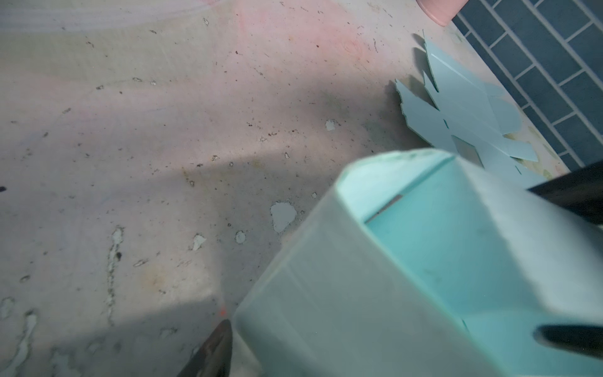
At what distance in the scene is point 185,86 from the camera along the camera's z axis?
153 mm

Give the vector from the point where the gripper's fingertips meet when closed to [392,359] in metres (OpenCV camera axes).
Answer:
(0.019, -0.024, -0.055)

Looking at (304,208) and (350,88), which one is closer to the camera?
(304,208)

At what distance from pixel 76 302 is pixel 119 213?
0.04 metres

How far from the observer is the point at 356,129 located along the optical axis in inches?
8.31

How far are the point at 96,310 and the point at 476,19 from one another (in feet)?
2.73

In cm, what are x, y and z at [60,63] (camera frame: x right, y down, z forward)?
(-13.9, -8.0, 12.7)

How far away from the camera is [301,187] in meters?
0.16

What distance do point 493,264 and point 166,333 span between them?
0.406ft

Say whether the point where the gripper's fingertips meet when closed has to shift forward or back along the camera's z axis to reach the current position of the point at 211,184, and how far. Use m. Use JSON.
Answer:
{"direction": "forward", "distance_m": 0.040}

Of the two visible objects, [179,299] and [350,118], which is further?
[350,118]

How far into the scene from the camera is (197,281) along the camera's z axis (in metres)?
0.11

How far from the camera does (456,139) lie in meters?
0.27

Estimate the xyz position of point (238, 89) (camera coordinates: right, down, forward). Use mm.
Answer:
(-45, -88, 171)

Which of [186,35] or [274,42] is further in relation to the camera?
[274,42]

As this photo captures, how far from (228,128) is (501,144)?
1.368 feet

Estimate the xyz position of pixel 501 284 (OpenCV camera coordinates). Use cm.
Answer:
(4.0, 1.4, 4.1)

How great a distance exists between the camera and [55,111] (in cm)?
11.6

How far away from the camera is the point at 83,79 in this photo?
128 millimetres

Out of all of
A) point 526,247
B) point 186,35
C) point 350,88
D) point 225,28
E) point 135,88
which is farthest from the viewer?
point 350,88

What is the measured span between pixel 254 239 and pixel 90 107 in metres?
0.12

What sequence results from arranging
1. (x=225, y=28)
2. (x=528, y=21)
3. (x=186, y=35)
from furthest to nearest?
(x=528, y=21) > (x=225, y=28) > (x=186, y=35)

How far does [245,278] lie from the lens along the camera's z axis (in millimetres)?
122

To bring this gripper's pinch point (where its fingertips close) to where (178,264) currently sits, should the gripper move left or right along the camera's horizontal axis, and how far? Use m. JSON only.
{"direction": "left", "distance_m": 0.060}

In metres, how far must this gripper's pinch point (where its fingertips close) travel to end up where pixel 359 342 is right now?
0.06

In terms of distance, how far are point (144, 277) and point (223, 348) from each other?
0.06 metres

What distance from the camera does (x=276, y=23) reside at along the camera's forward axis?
0.739 ft
